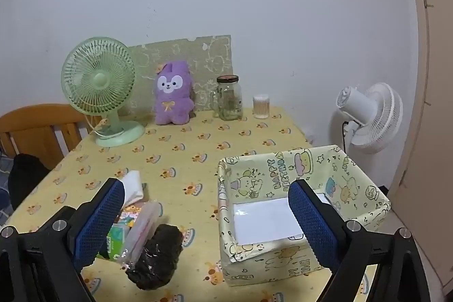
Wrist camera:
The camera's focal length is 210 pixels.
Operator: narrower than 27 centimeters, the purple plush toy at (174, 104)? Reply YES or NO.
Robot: YES
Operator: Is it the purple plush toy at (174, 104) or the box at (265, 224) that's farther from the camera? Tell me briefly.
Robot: I think the purple plush toy.
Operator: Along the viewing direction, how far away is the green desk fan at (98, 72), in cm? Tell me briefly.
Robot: That's 47.7 centimeters.
